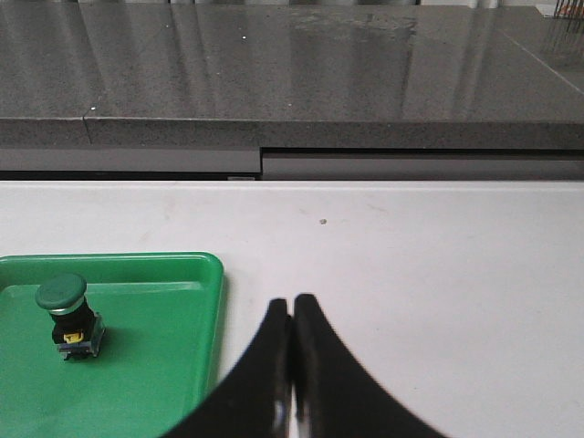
[INFO] more distant: the point at (506, 338) or the point at (143, 224): The point at (143, 224)
[INFO] estimated depth of the point at (341, 157): 62.8cm
[INFO] farthest of the point at (353, 265) and the point at (273, 128): The point at (273, 128)
[INFO] spatial distance the point at (29, 189) to the point at (143, 224): 18.6cm
